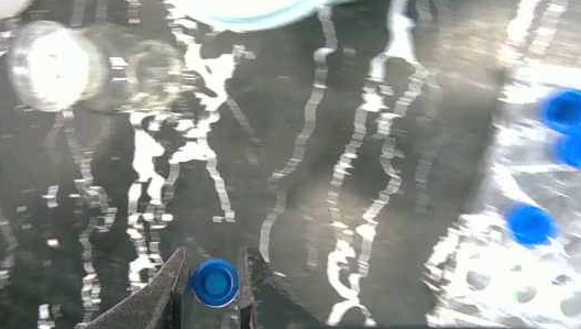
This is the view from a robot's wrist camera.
Comparing point x=145, y=324 with point x=315, y=53, the nearer to the camera is point x=145, y=324.
Going straight from point x=48, y=15 to point x=475, y=153 covers 0.266 metres.
The photo places point x=150, y=3 at a depth of 0.278 metres.
Comparing point x=34, y=241 with point x=259, y=149, the object at greater depth is point x=34, y=241.
From the lens, point x=48, y=15 is about 0.297 metres away.
The camera depth at point x=475, y=153 is 0.246 metres.
A string stretched from point x=34, y=241 to point x=145, y=324 would measure 0.295 metres.
